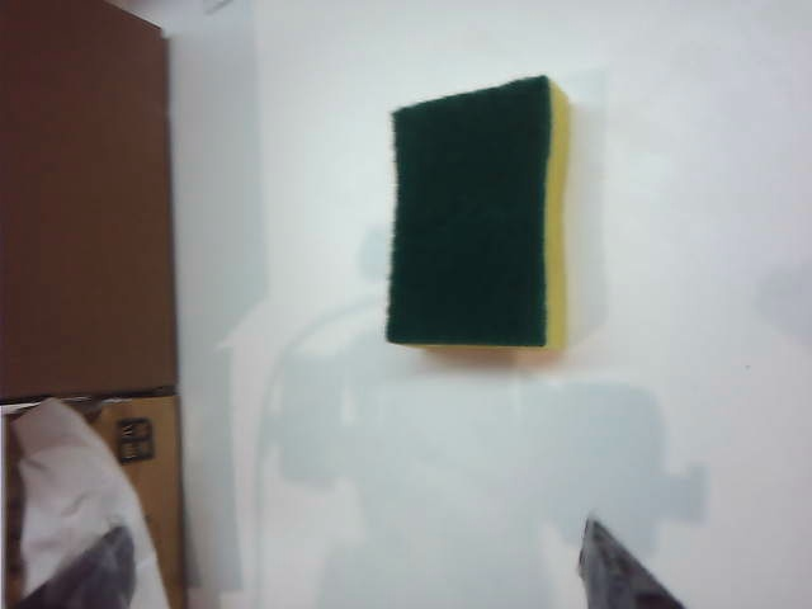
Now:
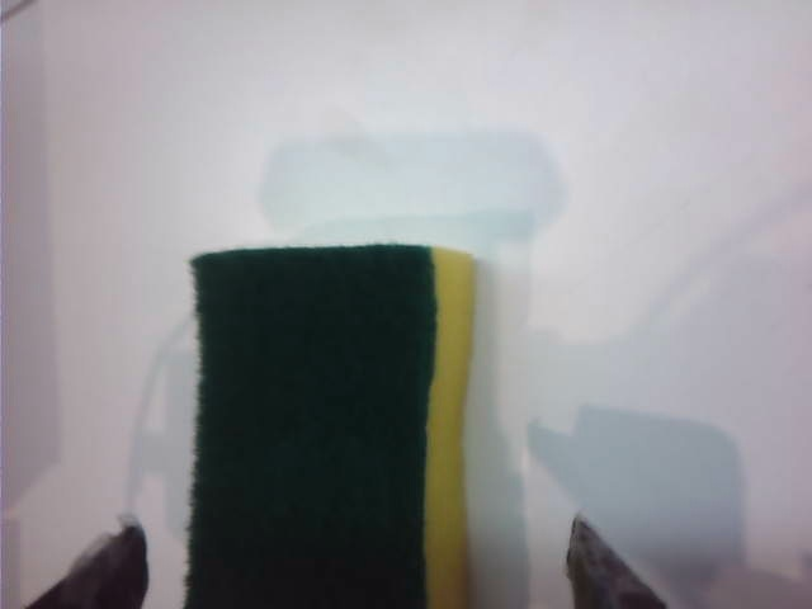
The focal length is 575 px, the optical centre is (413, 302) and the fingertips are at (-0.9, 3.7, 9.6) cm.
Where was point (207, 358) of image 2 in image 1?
[402, 173]
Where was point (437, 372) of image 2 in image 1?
[551, 151]
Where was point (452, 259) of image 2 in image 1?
[558, 88]
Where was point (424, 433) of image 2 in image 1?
[546, 187]
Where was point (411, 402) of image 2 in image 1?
[535, 169]
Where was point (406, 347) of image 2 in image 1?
[533, 136]
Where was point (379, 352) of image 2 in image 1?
[516, 143]
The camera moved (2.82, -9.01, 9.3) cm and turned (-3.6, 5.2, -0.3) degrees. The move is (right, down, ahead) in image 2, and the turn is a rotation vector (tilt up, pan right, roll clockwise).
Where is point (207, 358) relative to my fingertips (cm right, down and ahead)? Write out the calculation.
In image 1: (402, 173)
Lens distortion: small
Corrected for the turn = (402, 173) rotated by (3.6, -5.2, 0.3) degrees = (350, 133)
Disparity in y = 133 - 358 = -225 px
Pixels from centre = 133 - 302 = -169 px
Depth = (focal length · move down - pixels from centre · move ahead) / disparity = (575 · (-9.01) - (-169) · 9.3) / (-225) = (-5180.75 - (-1571.7)) / (-225) = -3609.05 / (-225) = 16.0 cm
Right of the camera = (x - centre x) · depth / focal length = (207 - 413) · 16.0 / 575 = -5.7 cm
Down from the camera = (y - centre y) · depth / focal length = (358 - 302) · 16.0 / 575 = 1.6 cm
From the fingertips = (right, down, depth) - fingertips = (-5.7, 1.6, 16.0) - (-0.9, 3.7, 9.6) = (-4.8, -2.1, 6.4) cm
Between the fingers? no
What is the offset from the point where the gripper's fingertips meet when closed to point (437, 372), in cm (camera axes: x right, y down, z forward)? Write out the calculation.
In image 1: (551, 151)
Lens distortion: small
Corrected for the turn = (551, 151) rotated by (3.6, -5.2, 0.3) degrees = (500, 115)
Disparity in y = 115 - 372 = -257 px
Pixels from centre = 115 - 302 = -187 px
Depth = (focal length · move down - pixels from centre · move ahead) / disparity = (575 · (-9.01) - (-187) · 9.3) / (-257) = (-5180.75 - (-1739.1)) / (-257) = -3441.65 / (-257) = 13.4 cm
Right of the camera = (x - centre x) · depth / focal length = (437 - 413) · 13.4 / 575 = 0.6 cm
Down from the camera = (y - centre y) · depth / focal length = (372 - 302) · 13.4 / 575 = 1.6 cm
From the fingertips = (right, down, depth) - fingertips = (0.6, 1.6, 13.4) - (-0.9, 3.7, 9.6) = (1.5, -2.1, 3.8) cm
Between the fingers? no
